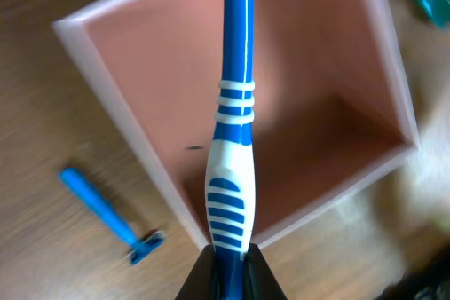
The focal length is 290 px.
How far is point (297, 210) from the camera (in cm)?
23.8
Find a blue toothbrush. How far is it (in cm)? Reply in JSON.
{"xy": [230, 174], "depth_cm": 7.2}
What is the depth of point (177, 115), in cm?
27.0
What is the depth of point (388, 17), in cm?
30.2
